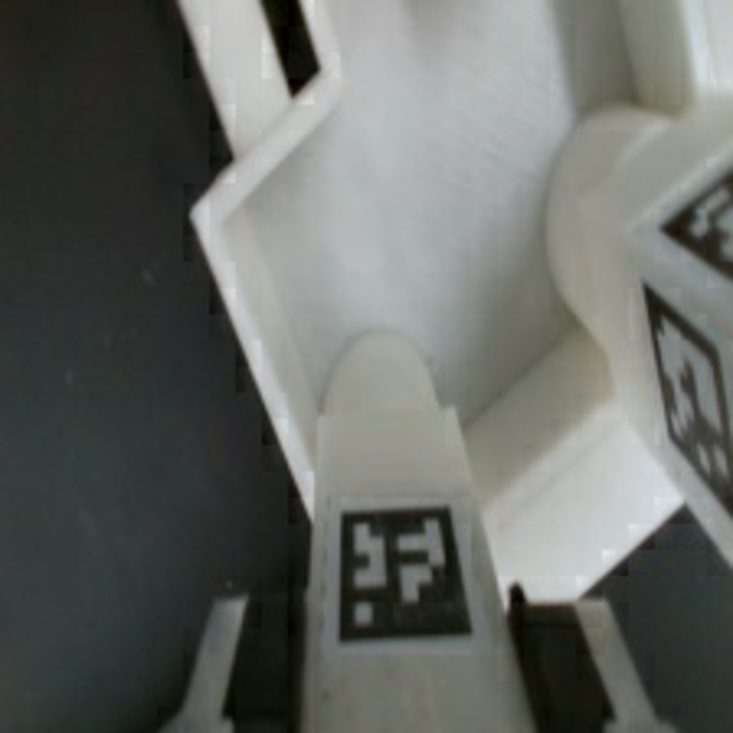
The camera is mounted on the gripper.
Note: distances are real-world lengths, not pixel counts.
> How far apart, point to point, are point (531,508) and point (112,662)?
125 mm
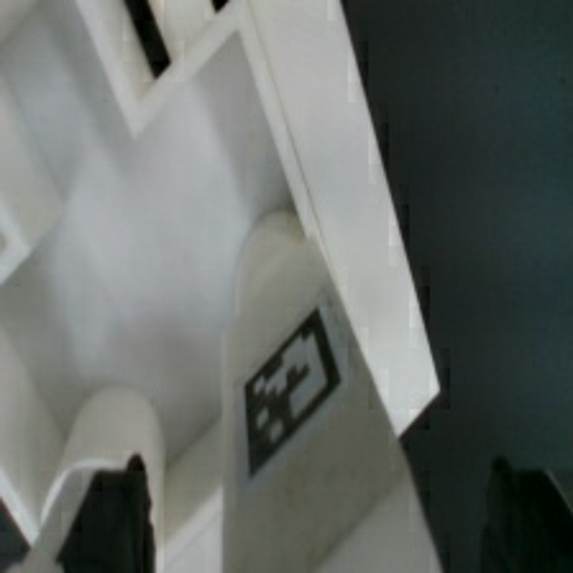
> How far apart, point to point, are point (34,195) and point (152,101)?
41 mm
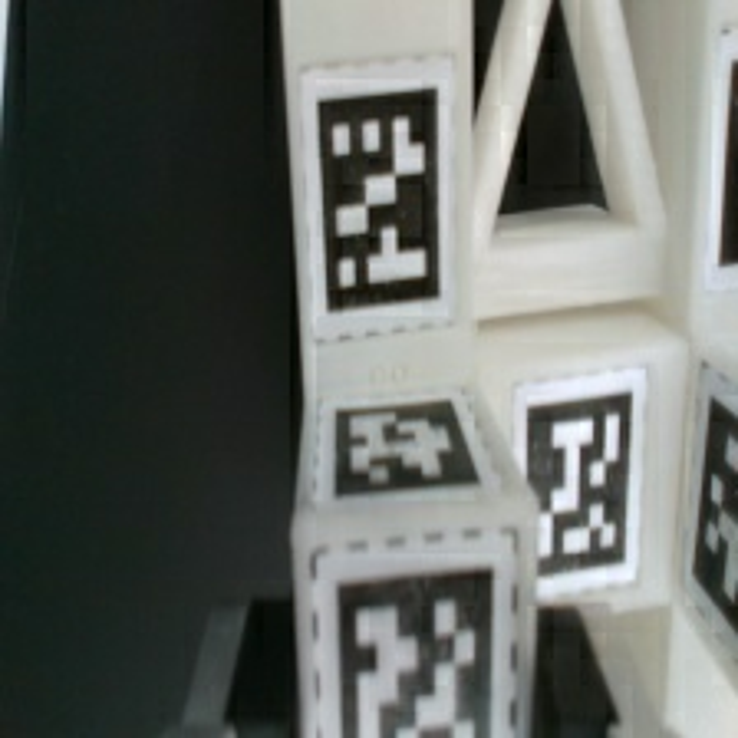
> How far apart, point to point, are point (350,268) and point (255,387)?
102 mm
